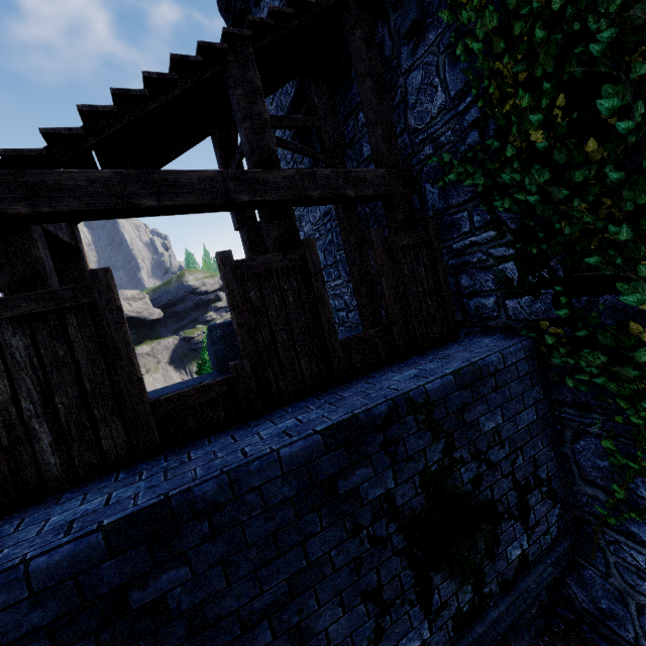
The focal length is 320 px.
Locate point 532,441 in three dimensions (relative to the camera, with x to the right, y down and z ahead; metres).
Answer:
(2.42, 1.37, 3.74)

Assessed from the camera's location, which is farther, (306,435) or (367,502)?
(367,502)

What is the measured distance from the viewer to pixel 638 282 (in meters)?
2.81

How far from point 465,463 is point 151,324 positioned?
82.2m

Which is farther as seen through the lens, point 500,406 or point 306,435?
point 500,406

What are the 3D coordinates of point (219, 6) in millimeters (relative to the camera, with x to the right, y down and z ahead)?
(-3241, -9912, 10117)

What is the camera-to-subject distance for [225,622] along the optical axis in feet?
7.29

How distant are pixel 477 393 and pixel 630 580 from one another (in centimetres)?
281

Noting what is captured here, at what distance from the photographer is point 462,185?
14.1ft

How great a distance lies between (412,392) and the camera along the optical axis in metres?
3.03

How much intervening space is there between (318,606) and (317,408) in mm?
1514

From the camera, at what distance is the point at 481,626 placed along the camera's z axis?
3.22 meters

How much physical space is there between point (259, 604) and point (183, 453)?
1.26m

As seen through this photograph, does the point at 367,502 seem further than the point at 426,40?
No

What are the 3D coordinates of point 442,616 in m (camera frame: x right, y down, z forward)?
(1.14, 2.78, 3.07)

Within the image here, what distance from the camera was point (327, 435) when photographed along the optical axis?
8.53 ft

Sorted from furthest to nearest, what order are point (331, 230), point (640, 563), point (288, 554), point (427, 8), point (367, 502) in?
point (331, 230), point (427, 8), point (640, 563), point (367, 502), point (288, 554)

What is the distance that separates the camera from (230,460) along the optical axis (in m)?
2.44

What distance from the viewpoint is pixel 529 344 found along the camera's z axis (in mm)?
3766

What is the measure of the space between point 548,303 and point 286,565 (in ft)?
12.1

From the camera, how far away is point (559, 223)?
3258mm

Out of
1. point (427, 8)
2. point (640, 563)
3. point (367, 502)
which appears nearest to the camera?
point (367, 502)

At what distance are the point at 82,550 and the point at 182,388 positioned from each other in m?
4.12
